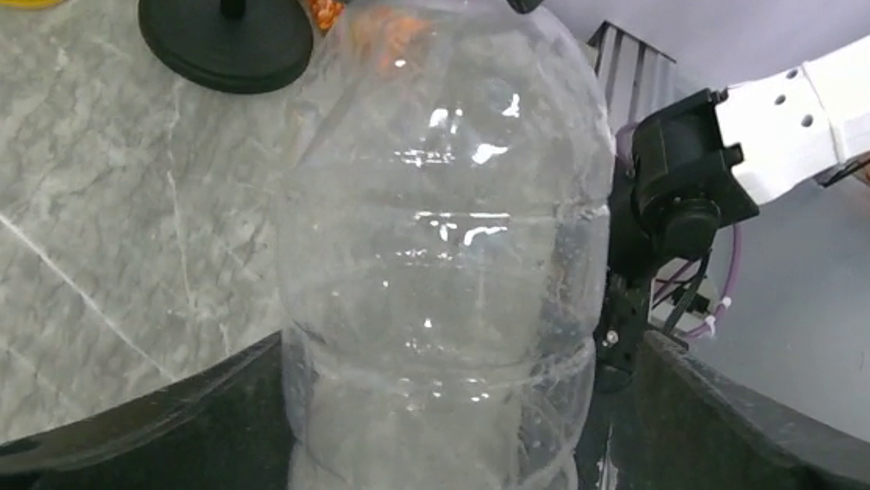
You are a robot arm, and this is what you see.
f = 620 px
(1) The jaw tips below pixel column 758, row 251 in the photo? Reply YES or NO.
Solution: YES
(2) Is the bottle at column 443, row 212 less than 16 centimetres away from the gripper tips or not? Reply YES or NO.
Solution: YES
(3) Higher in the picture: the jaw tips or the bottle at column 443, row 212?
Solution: the bottle at column 443, row 212
